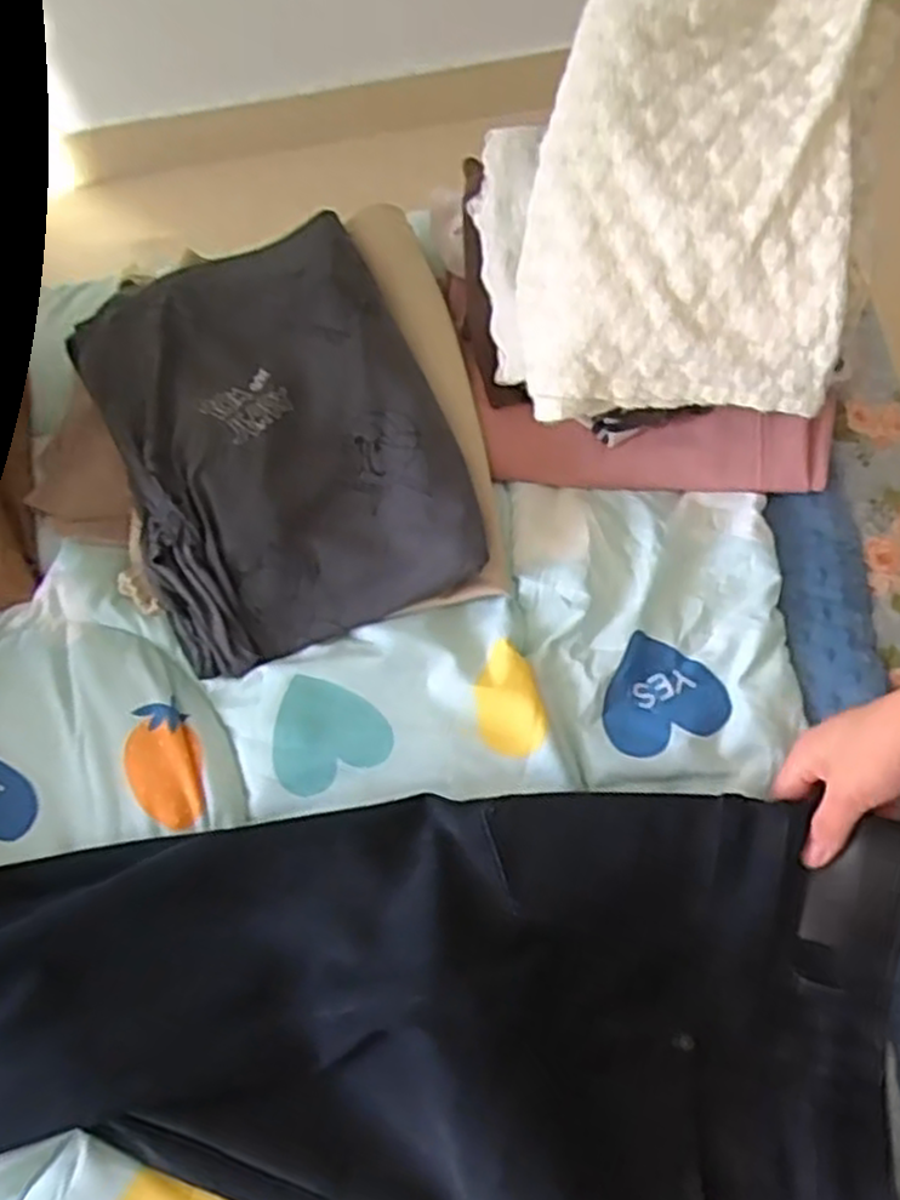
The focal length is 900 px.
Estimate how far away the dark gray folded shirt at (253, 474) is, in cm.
68.4
